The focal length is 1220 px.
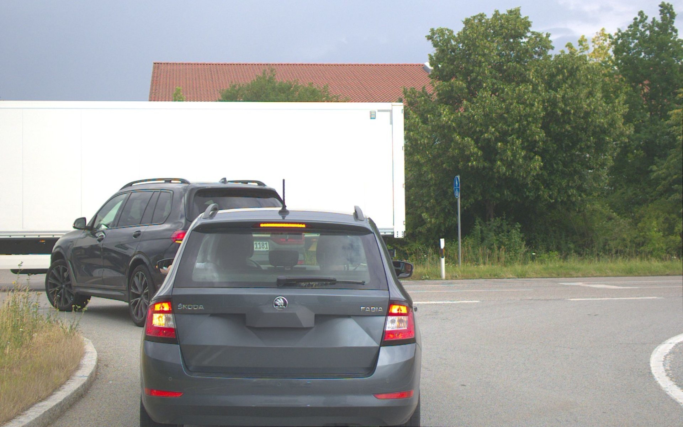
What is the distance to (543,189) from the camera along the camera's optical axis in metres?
38.9

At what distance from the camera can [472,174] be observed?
3849 centimetres

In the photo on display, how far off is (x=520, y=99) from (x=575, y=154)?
2758mm

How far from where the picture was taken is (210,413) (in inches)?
253

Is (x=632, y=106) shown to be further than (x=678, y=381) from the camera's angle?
Yes

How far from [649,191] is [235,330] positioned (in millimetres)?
41714

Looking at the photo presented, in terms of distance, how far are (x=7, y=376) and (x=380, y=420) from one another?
3.69 m

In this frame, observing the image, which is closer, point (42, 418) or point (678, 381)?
point (42, 418)

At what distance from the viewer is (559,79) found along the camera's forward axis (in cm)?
3853

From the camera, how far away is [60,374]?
9.29 metres

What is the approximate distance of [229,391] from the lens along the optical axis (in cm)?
640

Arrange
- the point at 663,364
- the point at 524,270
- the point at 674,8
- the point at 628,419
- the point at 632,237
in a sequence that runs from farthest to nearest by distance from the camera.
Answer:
the point at 674,8, the point at 632,237, the point at 524,270, the point at 663,364, the point at 628,419

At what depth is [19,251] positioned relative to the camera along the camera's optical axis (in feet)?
85.3

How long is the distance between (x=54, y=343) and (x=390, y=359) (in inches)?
235

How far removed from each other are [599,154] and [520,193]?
2830 mm

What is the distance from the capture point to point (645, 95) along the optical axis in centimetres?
4573

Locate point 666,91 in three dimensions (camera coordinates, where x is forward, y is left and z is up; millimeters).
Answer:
(48129, -12920, 4599)

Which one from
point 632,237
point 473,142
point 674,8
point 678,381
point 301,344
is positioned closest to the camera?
point 301,344

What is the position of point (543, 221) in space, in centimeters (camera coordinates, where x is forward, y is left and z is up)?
(4138, -691, -40)

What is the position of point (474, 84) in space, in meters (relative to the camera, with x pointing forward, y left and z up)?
(38.59, -4.27, 3.93)

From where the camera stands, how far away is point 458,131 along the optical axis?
37991mm

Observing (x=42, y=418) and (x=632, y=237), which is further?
(x=632, y=237)

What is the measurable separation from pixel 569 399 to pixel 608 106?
30.0 meters
